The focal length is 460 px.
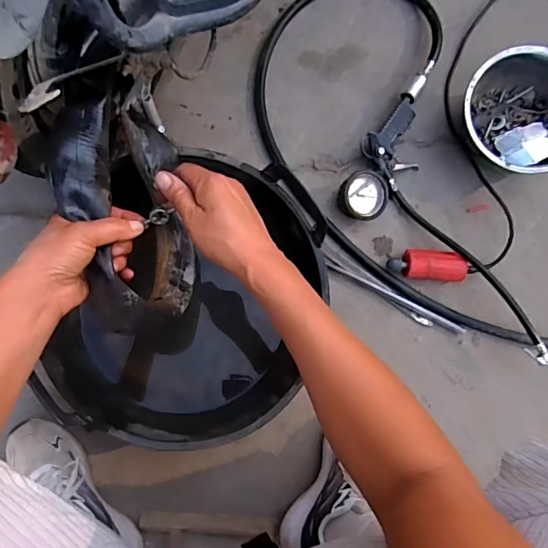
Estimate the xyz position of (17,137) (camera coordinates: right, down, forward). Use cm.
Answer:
(-26.6, -13.9, 48.1)

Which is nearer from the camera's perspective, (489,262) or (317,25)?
(489,262)

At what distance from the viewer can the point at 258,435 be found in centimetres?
68.1

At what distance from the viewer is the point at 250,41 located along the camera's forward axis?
804mm

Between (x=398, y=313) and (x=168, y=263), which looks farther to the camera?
(x=398, y=313)

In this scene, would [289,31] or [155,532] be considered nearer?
[155,532]

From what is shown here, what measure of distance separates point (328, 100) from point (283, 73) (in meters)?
0.086

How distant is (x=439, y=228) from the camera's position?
30.17 inches

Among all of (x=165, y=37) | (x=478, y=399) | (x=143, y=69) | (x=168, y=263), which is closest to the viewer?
(x=165, y=37)

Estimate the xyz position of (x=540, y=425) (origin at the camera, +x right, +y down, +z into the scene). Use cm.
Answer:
(40.8, 23.4, 70.9)

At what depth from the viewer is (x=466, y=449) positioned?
2.349 ft

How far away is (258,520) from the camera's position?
25.40 inches

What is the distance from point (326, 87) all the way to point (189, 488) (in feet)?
2.210

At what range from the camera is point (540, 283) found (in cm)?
74.1

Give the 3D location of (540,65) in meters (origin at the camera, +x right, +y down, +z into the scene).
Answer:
(0.400, -0.310, 0.752)

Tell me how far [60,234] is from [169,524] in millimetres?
462

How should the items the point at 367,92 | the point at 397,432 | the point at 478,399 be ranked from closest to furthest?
the point at 397,432
the point at 478,399
the point at 367,92

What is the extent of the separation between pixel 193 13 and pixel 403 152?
0.435m

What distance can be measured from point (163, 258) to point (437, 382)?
46.1cm

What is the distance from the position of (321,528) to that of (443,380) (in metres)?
0.303

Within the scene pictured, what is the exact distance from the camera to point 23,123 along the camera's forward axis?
0.483 m

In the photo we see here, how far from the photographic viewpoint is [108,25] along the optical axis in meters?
0.404

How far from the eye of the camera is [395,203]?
0.750 meters
